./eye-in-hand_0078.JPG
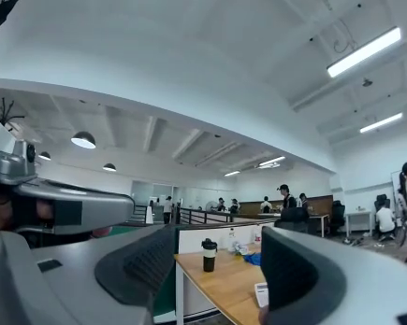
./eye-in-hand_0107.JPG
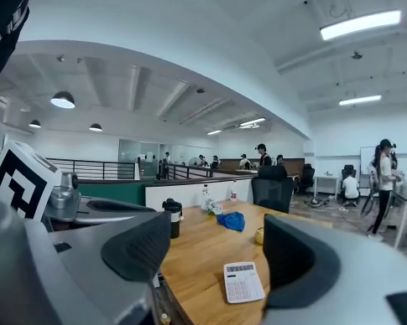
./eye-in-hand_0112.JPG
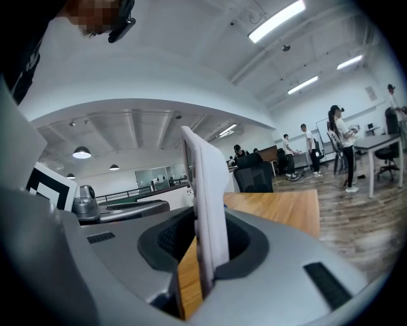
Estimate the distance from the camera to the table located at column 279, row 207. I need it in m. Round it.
approx. 0.4 m
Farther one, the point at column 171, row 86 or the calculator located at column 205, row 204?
the point at column 171, row 86
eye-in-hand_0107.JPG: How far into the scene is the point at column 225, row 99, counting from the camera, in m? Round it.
approx. 3.9 m
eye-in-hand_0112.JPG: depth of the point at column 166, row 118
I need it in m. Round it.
approx. 3.5 m
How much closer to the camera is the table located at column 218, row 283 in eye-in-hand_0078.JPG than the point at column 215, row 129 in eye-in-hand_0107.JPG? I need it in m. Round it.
4.7 m
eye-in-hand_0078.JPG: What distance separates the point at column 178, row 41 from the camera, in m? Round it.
approx. 1.8 m
